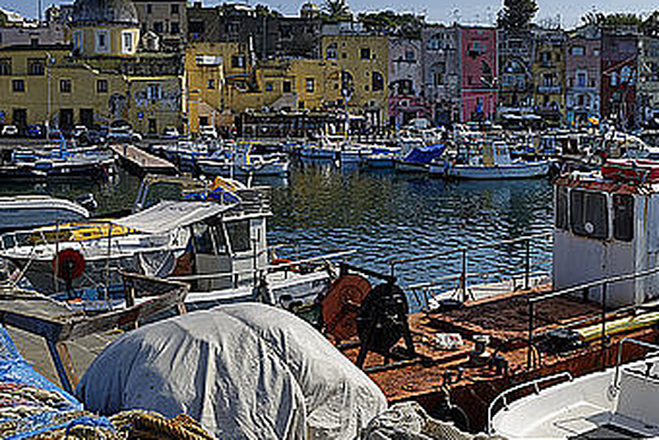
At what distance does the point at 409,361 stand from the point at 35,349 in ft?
15.5

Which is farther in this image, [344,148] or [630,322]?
[344,148]

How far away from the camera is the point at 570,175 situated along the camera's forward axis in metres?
15.2

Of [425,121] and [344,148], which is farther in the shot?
[425,121]

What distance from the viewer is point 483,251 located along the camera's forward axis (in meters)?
30.0

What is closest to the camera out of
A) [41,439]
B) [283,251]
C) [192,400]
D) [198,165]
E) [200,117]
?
[41,439]

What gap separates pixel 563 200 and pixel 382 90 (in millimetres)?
64828

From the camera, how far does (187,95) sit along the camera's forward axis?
2821 inches

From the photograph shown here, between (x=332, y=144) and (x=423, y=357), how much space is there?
166ft

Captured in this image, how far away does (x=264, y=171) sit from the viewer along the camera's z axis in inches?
2004

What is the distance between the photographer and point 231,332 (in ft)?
19.7

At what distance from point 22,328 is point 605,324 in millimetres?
7932

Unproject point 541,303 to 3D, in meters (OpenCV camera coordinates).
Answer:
(3.41, 1.33, 14.97)

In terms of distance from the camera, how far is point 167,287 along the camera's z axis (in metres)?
15.0

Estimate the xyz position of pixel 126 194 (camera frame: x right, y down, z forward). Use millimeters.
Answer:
(-9593, -1205, 43798)

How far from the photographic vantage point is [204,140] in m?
62.0

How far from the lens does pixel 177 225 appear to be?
19754 millimetres

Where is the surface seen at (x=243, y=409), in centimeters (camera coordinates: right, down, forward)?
(-53, 116, 576)

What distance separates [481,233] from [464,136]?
25891 millimetres

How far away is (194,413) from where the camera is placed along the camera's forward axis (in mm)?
5624

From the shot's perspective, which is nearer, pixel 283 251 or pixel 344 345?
pixel 344 345

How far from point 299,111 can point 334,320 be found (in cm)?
6202

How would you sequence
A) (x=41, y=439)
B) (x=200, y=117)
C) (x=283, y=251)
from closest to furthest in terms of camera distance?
(x=41, y=439), (x=283, y=251), (x=200, y=117)
